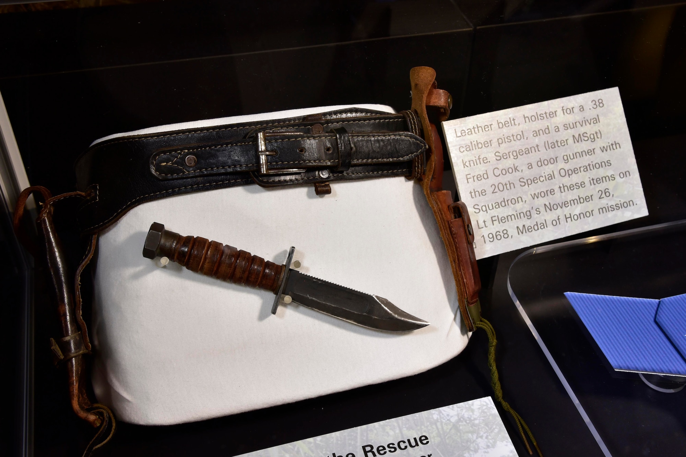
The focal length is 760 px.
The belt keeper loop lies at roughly sixty-two centimetres from the camera.
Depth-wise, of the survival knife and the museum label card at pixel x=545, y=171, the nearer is the survival knife.
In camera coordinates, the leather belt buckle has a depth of sixty-one centimetres.
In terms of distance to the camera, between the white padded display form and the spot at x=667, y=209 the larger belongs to the spot at x=667, y=209.
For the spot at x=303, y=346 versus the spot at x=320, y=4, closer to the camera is the spot at x=303, y=346.
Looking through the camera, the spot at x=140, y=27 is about seventy centimetres away.
